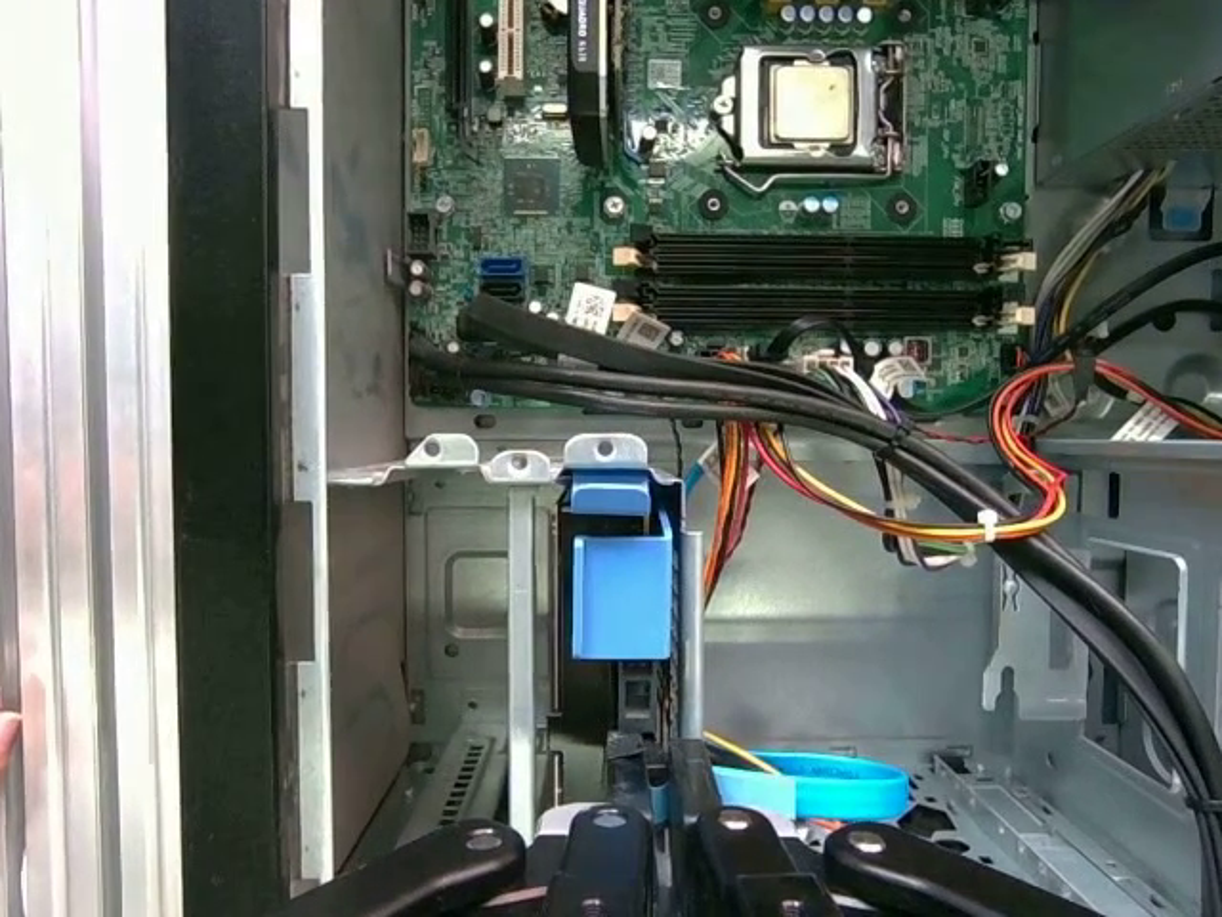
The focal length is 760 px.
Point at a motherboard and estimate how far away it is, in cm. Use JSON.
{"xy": [694, 176], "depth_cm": 29.7}
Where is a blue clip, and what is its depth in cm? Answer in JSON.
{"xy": [837, 788], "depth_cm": 16.3}
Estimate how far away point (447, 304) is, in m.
0.295
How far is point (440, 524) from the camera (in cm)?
31.4
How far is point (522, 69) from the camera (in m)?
0.292
